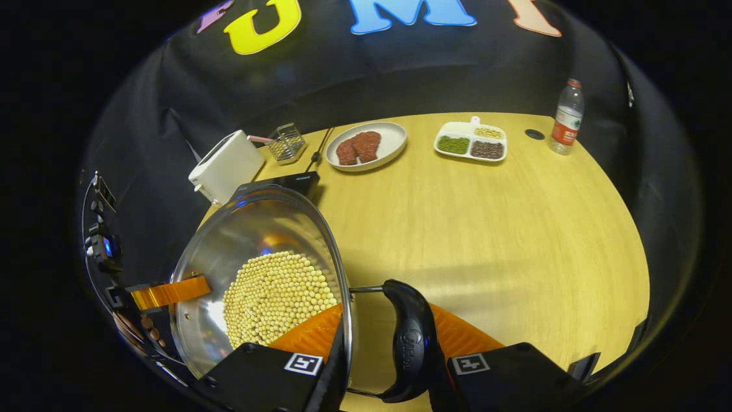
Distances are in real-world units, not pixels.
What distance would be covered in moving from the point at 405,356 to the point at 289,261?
0.17 metres

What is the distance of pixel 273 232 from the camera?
0.21 m

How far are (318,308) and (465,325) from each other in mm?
126

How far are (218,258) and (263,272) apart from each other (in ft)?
0.25

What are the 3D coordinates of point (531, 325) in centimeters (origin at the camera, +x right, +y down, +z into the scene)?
(19.5, 16.1, 14.8)

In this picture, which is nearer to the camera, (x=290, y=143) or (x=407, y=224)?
(x=407, y=224)

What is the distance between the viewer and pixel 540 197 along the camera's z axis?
26.5cm

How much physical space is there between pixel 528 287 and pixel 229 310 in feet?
1.24

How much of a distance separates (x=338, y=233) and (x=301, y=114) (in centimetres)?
54.3

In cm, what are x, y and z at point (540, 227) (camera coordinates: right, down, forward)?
(26.2, 3.4, 23.3)

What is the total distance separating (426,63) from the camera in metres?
0.44

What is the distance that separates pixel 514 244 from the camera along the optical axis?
9.25 inches

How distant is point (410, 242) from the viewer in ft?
0.97

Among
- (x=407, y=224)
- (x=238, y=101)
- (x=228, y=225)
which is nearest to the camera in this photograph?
(x=228, y=225)

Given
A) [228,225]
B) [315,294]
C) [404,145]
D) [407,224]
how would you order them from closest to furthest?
[315,294], [228,225], [407,224], [404,145]

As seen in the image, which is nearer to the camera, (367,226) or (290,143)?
(367,226)

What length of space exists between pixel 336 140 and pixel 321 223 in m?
0.46

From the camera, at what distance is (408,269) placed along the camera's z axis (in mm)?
267

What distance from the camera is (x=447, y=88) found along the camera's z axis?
0.49 meters

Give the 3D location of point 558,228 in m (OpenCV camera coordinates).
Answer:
(0.296, 0.034, 0.216)

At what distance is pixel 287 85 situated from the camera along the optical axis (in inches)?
21.60

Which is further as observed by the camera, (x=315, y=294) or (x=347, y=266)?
(x=347, y=266)

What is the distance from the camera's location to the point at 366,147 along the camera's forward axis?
0.48 meters
